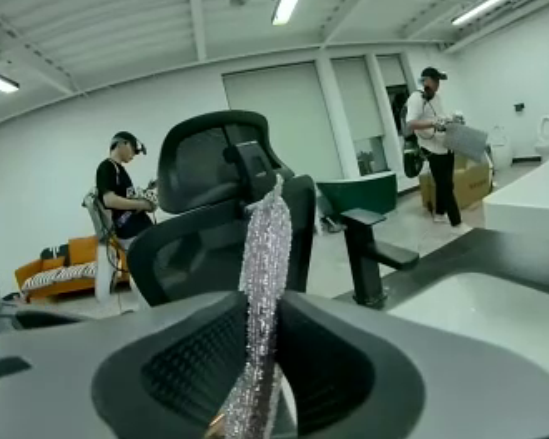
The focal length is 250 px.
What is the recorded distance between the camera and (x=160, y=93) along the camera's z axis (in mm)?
3062

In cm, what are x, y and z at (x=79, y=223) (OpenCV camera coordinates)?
(-280.8, 16.2, 311.1)

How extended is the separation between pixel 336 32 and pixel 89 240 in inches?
181.11

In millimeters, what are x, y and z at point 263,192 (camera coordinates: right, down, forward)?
(-21, -53, 488)

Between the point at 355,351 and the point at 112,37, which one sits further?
the point at 112,37

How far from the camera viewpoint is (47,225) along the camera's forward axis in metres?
2.980

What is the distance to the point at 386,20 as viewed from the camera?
3.044 meters

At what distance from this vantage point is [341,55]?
3.573 m

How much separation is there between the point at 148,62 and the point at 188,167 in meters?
3.407

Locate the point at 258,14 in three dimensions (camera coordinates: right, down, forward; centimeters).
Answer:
(-18.4, -245.8, 239.7)

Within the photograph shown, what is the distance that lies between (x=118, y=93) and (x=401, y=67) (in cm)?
493.4

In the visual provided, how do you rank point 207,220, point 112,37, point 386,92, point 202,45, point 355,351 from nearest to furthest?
point 355,351, point 207,220, point 112,37, point 202,45, point 386,92

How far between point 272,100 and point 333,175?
1542 millimetres

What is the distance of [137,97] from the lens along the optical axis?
299.6 centimetres

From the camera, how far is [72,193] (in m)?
3.017

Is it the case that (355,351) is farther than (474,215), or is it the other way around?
(474,215)

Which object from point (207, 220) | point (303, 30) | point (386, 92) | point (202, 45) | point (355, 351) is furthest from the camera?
point (386, 92)

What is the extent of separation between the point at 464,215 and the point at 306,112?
264.2 centimetres

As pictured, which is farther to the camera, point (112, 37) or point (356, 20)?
point (356, 20)

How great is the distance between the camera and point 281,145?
12.056ft

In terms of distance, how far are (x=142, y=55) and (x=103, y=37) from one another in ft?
2.227

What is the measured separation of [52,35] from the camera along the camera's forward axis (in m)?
1.589

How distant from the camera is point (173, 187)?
0.465m
